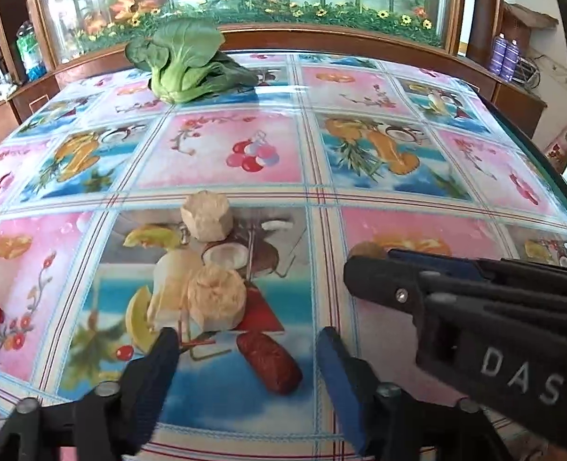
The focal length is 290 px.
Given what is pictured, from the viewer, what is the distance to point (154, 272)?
0.14 meters

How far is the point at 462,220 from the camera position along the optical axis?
181mm

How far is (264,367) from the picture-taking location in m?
0.11

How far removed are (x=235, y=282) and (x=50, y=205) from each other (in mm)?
179

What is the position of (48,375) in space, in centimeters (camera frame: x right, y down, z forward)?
(-11.5, 7.0, 9.4)

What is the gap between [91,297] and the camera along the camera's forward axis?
127 mm

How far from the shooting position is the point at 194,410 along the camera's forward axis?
3.77 inches

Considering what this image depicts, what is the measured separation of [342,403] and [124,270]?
0.422 ft

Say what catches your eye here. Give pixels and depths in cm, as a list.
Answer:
- red date [270,362]: 10.9 cm
- tablecloth [414,177]: 20.9 cm

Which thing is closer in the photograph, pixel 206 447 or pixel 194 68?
pixel 206 447

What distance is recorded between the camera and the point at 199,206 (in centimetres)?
14.9

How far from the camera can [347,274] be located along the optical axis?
124mm

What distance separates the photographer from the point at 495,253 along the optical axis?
0.16 metres

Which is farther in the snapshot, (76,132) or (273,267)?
(76,132)

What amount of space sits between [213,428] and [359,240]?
0.397 feet

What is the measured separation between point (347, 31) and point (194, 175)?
107.7 centimetres

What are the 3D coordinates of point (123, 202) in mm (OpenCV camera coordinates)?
(-109, -22, 177)

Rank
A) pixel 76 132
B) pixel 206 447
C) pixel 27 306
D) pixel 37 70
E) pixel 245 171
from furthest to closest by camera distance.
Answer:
1. pixel 37 70
2. pixel 76 132
3. pixel 245 171
4. pixel 27 306
5. pixel 206 447
